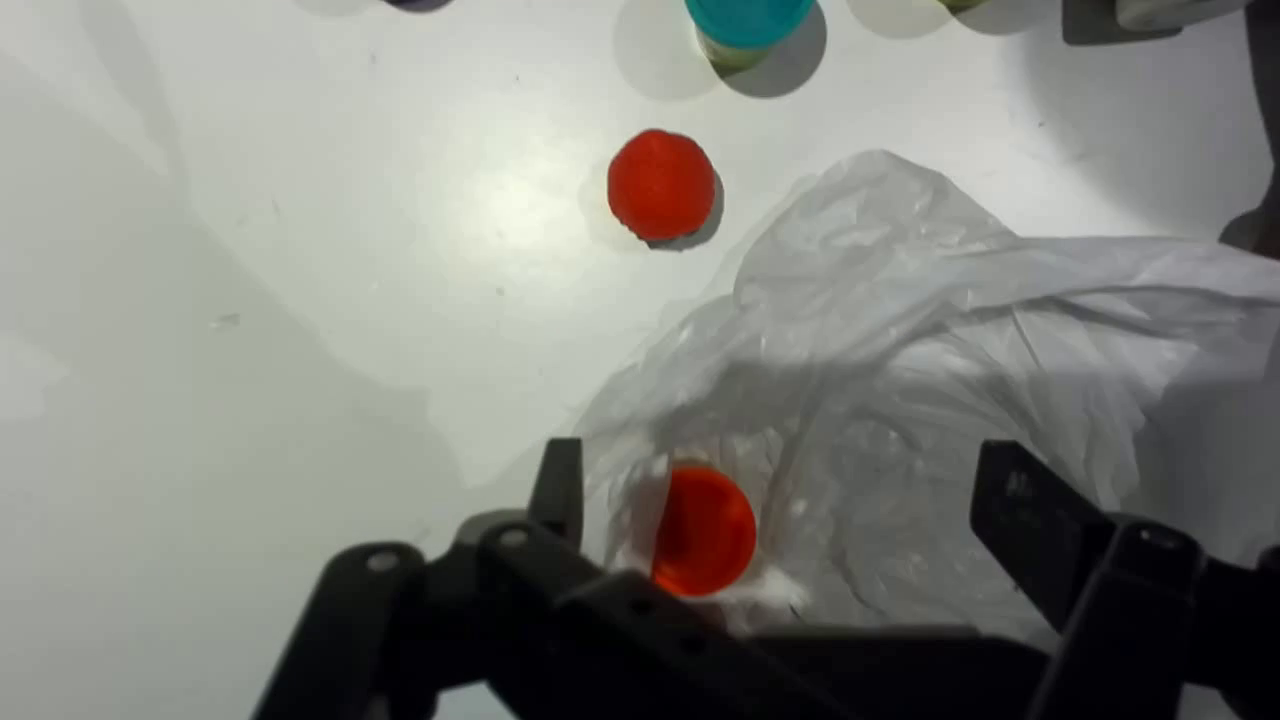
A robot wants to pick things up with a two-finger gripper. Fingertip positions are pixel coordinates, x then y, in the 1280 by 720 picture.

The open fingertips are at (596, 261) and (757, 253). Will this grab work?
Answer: No

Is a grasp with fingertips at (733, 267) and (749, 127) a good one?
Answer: No

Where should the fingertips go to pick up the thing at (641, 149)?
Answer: [[585, 205], [736, 179]]

